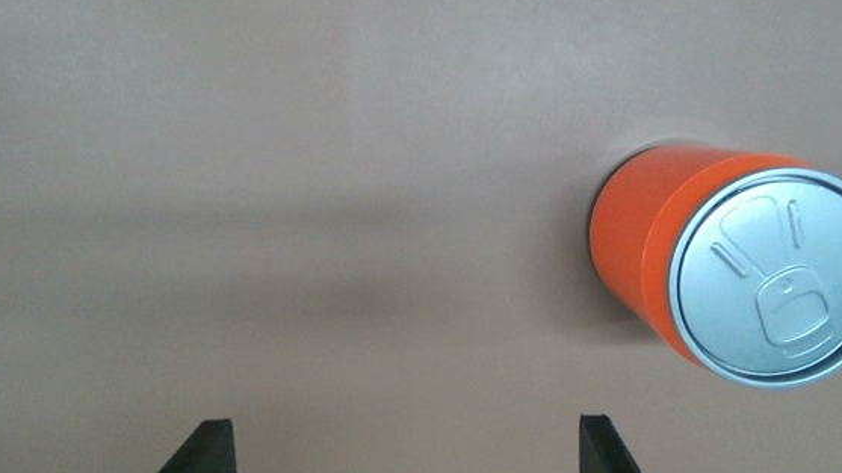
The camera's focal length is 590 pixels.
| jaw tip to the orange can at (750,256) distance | 346 millimetres |
